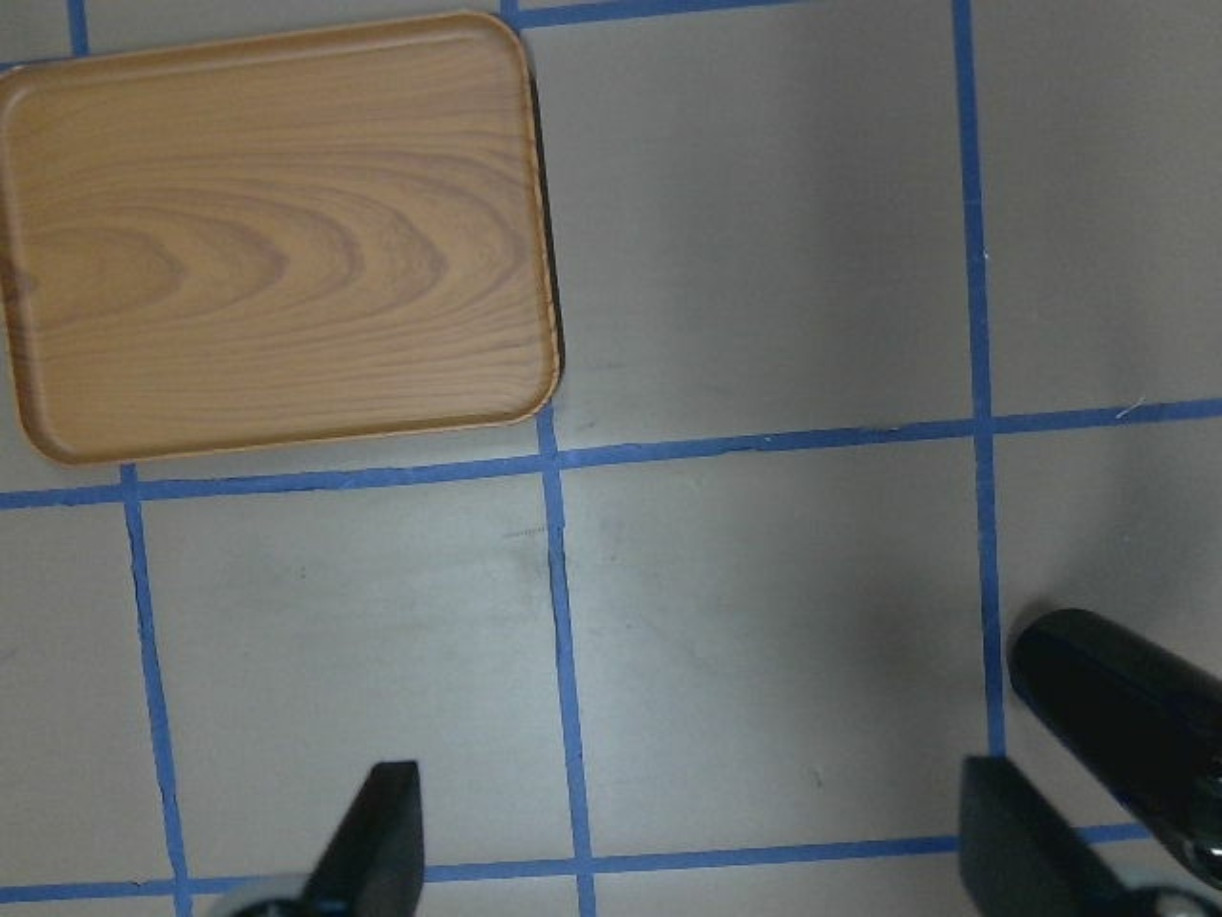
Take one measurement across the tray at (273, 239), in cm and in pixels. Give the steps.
True size ≈ 22.1 cm
Edges: (250, 41), (292, 442)
Size in the image = √((292 - 250)² + (442 - 41)²) = 403 px
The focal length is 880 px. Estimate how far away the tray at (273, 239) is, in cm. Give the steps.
Depth = focal length × true size / size in the image = 880 × 22.1 / 403 = 48.3 cm
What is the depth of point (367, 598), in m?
0.509
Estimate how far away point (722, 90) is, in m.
0.479
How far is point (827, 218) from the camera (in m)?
0.483
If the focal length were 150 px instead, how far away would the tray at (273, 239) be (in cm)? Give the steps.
Depth = focal length × true size / size in the image = 150 × 22.1 / 403 = 8.2 cm
